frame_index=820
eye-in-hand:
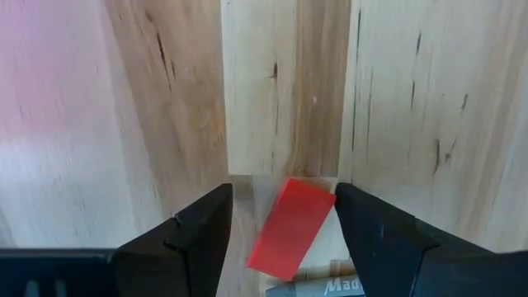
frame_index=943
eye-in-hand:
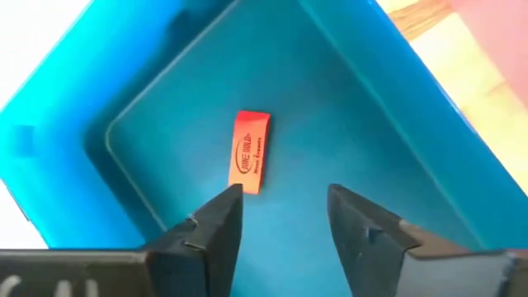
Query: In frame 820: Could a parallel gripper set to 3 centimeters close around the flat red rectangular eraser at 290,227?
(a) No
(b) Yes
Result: (b) Yes
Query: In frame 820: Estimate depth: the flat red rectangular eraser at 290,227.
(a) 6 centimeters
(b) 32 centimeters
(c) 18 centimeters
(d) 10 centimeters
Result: (d) 10 centimeters
